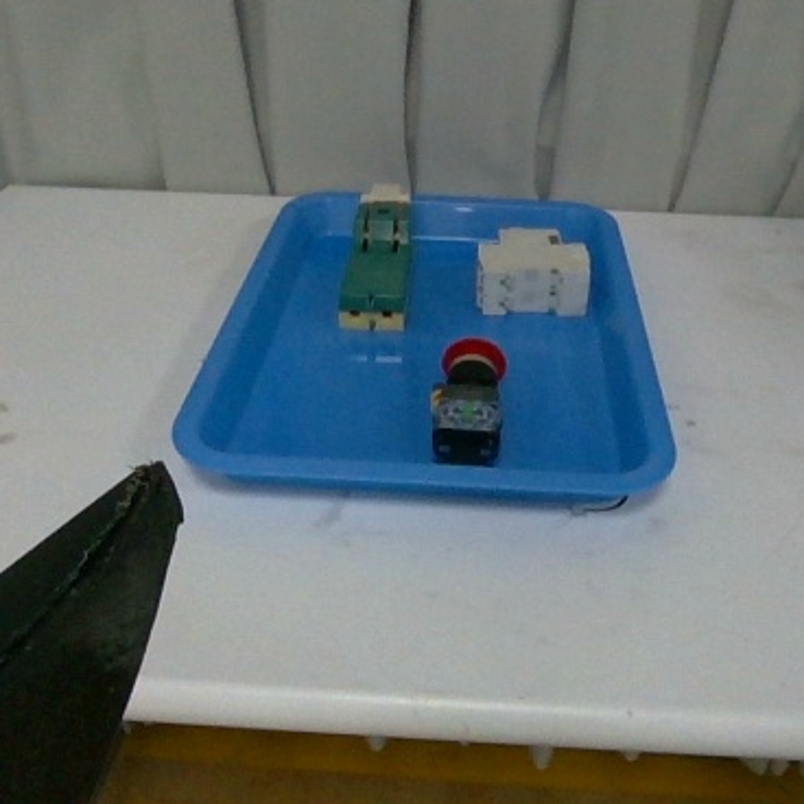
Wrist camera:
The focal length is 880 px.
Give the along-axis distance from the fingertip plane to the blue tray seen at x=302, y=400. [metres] 0.349 m.
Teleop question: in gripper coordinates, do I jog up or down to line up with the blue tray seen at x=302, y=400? Down.
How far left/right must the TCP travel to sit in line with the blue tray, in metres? Left by 0.089 m.
